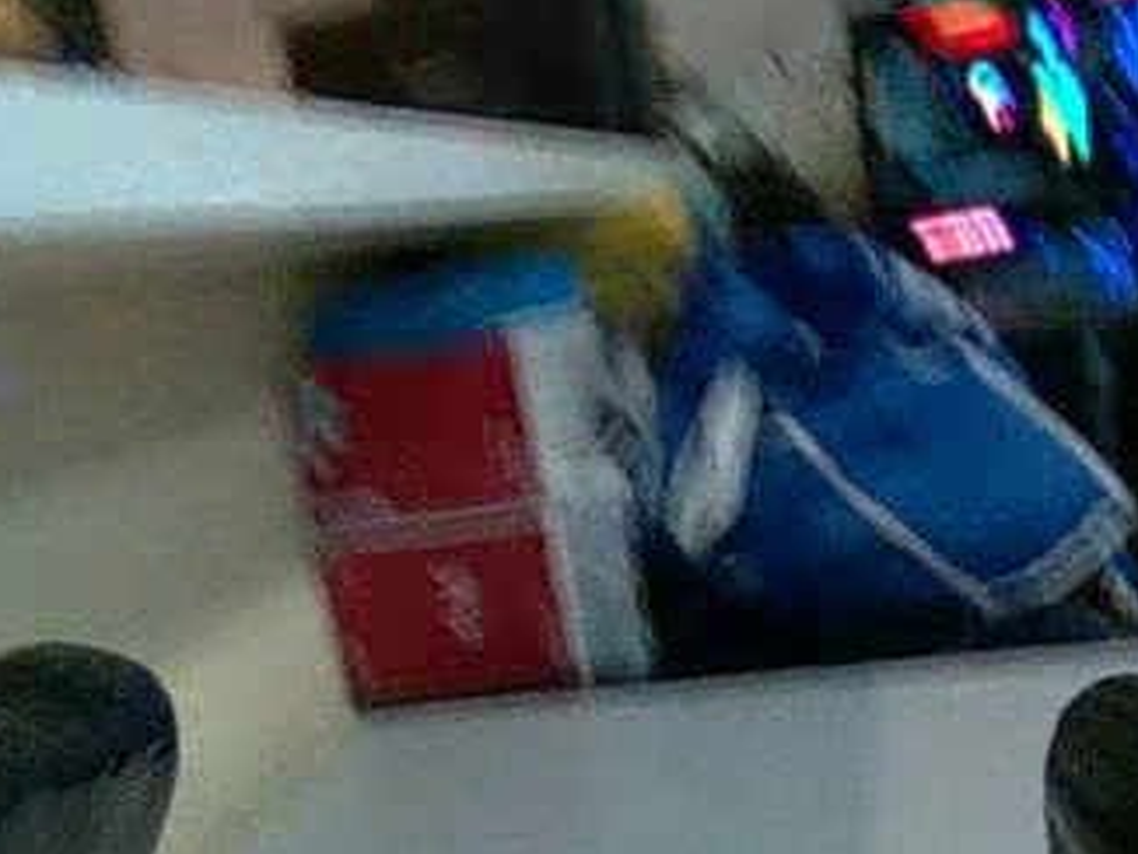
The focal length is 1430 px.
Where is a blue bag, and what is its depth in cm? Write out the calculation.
Location: (870, 467)
Edges: (663, 420), (1069, 428)
Size in the image = √((1069 − 663)² + (428 − 420)²) = 406 px
Real size ≈ 24.2 cm
Depth = focal length × real size / size in the image = 1430 × 24.2 / 406 = 85.2 cm
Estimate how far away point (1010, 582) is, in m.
0.83
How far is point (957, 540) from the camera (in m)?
0.84
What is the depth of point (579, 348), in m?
0.91
